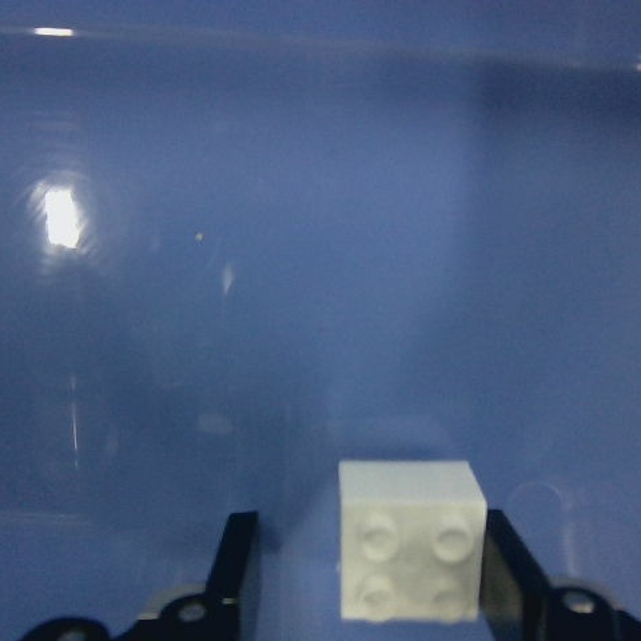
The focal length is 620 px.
- Figure out the three-component gripper-frame offset to the white block at pixel x=414, y=514. Answer in a sentence.
- To touch the white block at pixel x=414, y=514, the robot must shift its gripper 9mm right, 18mm up and 23mm back.
